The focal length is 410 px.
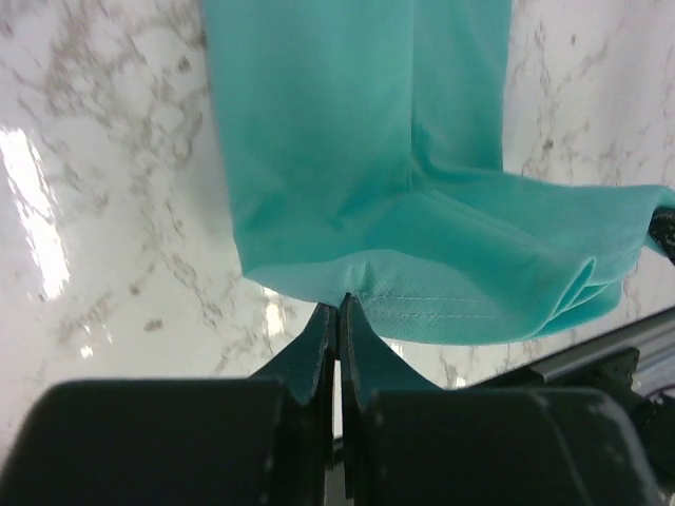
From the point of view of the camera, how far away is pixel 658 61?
1.264ft

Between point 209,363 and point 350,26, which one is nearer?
point 350,26

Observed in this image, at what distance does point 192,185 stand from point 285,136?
61 mm

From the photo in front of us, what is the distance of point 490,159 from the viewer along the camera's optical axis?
313mm

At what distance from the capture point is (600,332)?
490 millimetres

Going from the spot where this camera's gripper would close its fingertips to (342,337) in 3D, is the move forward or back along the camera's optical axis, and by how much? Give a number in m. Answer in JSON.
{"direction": "back", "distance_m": 0.045}

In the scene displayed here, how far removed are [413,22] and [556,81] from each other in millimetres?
150

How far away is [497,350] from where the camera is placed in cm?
41.0

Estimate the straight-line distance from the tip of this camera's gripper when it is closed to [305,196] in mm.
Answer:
125

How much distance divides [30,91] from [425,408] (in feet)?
0.78

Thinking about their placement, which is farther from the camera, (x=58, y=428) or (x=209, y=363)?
(x=209, y=363)

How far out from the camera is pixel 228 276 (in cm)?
26.1

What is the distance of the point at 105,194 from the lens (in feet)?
0.71

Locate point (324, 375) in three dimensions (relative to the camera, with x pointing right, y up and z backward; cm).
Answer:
(-0.4, -2.4, -8.1)

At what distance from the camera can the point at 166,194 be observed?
0.23m

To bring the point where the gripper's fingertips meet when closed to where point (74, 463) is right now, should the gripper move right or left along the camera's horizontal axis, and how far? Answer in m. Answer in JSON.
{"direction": "left", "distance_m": 0.018}

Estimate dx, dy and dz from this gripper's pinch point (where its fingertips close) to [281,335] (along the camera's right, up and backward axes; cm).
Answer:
(-4.2, -3.9, -14.2)

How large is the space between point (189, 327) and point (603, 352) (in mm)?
480

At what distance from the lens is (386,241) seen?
9.75 inches

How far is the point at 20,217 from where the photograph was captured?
0.20 meters

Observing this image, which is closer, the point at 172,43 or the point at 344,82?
the point at 172,43

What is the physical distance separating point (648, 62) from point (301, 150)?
0.35 metres

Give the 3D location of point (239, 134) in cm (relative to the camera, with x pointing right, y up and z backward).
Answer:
(-5.9, 6.9, -23.5)

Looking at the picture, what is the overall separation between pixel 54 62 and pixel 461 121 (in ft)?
0.80

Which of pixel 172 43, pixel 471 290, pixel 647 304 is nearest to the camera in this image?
pixel 471 290

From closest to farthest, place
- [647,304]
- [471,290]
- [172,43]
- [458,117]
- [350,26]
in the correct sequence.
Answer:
[471,290] < [172,43] < [350,26] < [458,117] < [647,304]

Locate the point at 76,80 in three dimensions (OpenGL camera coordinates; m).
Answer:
(-0.129, 0.084, -0.197)
